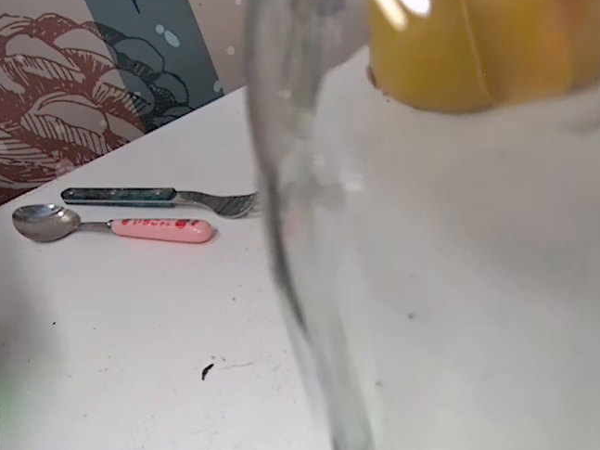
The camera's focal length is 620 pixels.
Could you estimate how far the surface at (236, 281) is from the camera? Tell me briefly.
Maybe 0.383m.
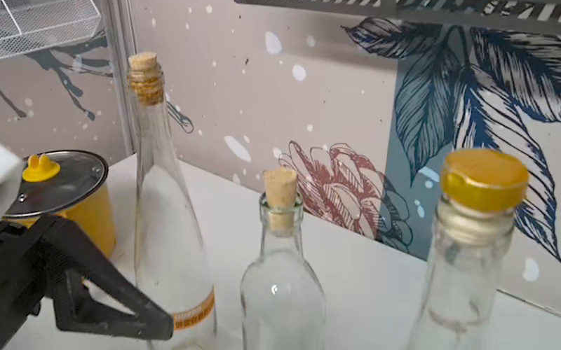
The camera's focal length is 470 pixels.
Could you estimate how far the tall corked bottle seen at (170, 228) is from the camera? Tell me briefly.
Maybe 0.400m.
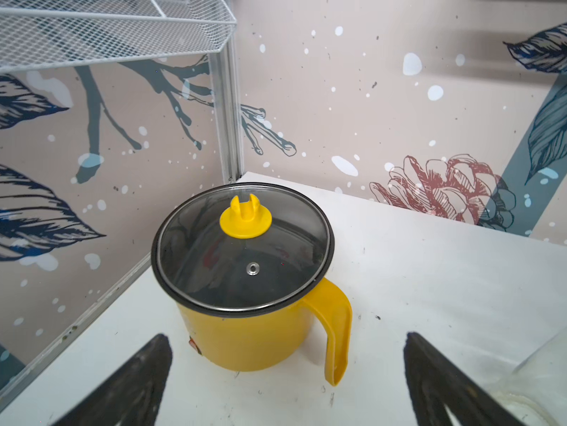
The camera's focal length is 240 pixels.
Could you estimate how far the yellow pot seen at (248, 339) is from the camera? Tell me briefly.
Maybe 0.201m.
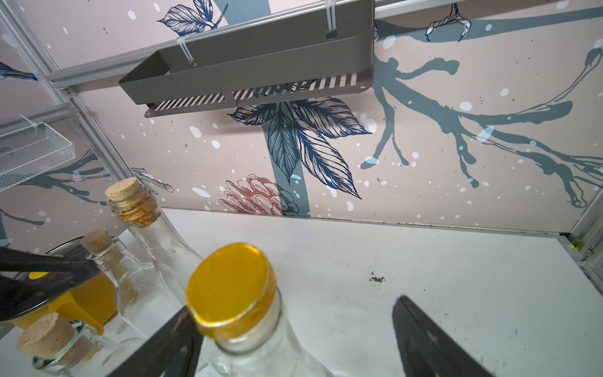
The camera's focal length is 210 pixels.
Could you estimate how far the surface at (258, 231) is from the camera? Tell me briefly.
Maybe 0.576m.
